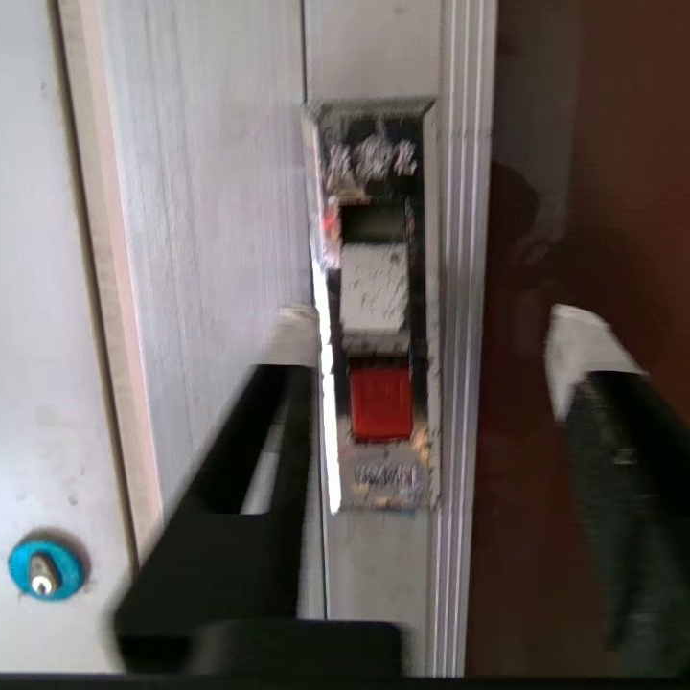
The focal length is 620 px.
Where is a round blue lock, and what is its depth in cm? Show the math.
Location: (45, 563)
Opposite edges: (9, 569), (84, 569)
Size in pixels = 84 − 9 = 75 px
True size ≈ 5.2 cm
Depth = focal length × true size ÷ size in pixels = 620 × 5.2 ÷ 75 = 43.0 cm
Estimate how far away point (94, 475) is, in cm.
39.6
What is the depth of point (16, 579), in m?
0.417
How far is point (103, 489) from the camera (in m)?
0.399
